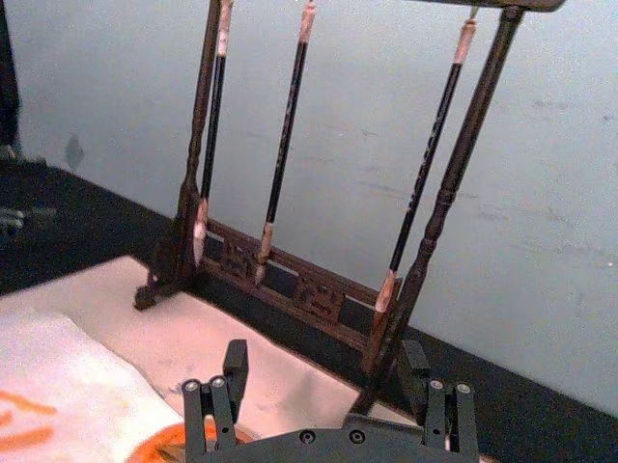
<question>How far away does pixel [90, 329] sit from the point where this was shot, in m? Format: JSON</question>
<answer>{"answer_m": 0.373}</answer>
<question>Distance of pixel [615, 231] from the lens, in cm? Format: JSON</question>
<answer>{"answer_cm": 37.0}</answer>
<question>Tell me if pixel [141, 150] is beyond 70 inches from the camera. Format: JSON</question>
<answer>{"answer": false}</answer>
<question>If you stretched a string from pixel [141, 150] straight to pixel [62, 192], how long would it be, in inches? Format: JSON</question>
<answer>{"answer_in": 6.6}</answer>
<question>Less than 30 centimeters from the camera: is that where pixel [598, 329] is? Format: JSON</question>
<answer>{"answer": false}</answer>
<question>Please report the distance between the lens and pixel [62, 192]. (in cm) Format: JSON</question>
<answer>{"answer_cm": 69.1}</answer>
